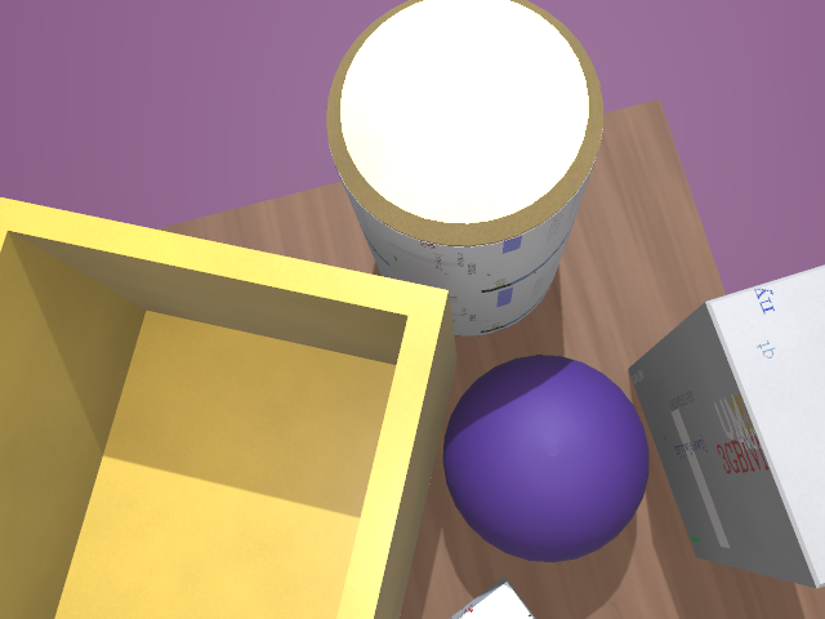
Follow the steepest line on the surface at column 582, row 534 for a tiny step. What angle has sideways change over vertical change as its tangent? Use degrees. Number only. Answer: 39
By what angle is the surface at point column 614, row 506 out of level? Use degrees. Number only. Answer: 48
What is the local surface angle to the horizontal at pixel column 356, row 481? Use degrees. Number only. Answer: 0
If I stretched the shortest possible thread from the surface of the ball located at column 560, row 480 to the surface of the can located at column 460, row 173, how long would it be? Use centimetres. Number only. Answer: 1.5
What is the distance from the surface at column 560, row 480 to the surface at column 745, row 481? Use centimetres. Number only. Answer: 4.9
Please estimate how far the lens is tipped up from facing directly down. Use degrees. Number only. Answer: 13
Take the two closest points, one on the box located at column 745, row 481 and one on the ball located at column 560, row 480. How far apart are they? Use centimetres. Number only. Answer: 0.9
